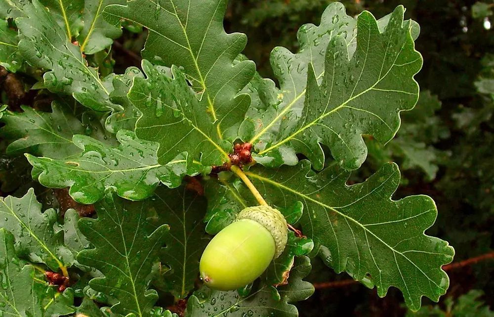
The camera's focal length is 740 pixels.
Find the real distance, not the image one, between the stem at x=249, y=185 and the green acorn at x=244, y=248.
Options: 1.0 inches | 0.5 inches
1.0 inches

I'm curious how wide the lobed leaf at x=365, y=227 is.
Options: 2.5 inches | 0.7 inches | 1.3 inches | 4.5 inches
1.3 inches

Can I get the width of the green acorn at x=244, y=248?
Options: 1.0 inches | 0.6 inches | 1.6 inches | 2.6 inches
0.6 inches

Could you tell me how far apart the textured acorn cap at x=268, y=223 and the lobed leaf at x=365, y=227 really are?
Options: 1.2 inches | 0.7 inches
1.2 inches

